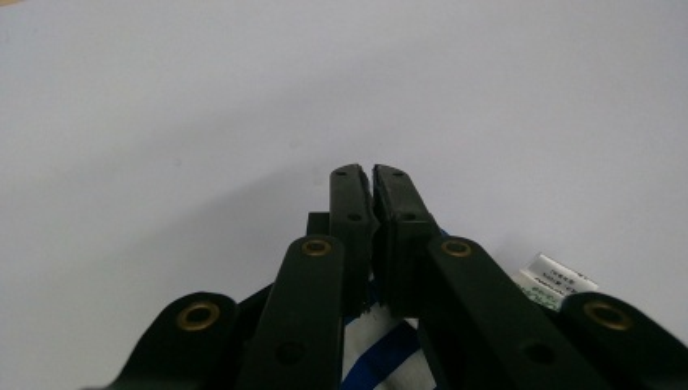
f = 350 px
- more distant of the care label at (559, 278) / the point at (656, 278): point at (656, 278)
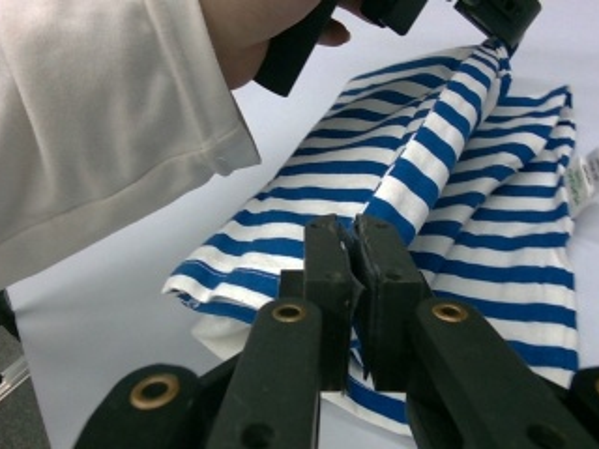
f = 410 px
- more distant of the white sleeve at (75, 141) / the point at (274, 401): white sleeve at (75, 141)
